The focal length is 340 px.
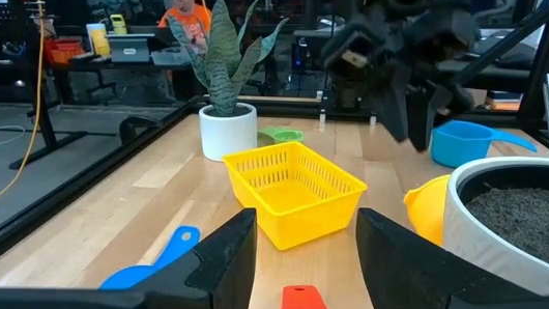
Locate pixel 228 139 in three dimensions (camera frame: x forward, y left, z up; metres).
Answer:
(0.533, 0.073, 0.024)

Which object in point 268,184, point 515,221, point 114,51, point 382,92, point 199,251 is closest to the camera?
point 199,251

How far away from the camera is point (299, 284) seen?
1.003 feet

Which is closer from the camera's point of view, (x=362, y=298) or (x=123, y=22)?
(x=362, y=298)

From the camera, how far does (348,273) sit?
317 mm

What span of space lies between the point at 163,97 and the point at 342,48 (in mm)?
3767

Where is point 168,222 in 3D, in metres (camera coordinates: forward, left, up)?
(0.397, 0.127, -0.081)

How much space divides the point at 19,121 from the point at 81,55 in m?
1.960

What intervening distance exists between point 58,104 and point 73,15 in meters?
1.595

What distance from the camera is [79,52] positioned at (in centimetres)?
226.2

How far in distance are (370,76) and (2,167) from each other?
10.166 feet

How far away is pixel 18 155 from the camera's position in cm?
277.1

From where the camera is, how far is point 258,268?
0.326 m

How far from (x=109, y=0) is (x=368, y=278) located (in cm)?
359.3

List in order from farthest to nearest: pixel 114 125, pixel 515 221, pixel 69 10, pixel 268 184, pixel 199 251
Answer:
pixel 114 125 → pixel 69 10 → pixel 268 184 → pixel 515 221 → pixel 199 251

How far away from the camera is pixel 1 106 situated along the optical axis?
13.462 feet

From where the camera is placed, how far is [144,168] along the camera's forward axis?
0.530 m

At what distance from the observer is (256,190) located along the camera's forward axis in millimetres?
456

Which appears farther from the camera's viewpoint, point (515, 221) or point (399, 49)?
point (399, 49)

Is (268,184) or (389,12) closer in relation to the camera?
(389,12)

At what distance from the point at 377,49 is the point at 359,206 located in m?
0.193

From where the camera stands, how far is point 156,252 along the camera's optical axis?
34.8 centimetres

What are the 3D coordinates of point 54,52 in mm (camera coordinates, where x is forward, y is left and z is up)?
(2249, 1481, 686)
